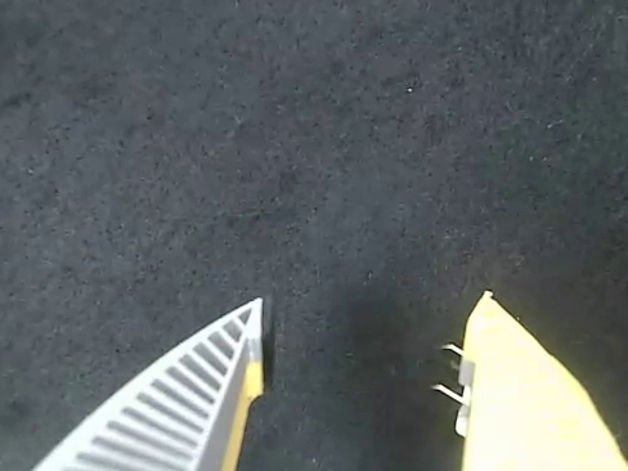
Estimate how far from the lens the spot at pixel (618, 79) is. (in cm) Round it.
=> 18 cm
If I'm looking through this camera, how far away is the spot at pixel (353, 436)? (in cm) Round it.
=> 17 cm
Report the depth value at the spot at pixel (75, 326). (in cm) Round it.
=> 17 cm
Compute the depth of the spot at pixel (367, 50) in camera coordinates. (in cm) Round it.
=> 17 cm
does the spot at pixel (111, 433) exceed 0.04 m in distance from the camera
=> yes
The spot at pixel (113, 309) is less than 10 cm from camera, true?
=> no
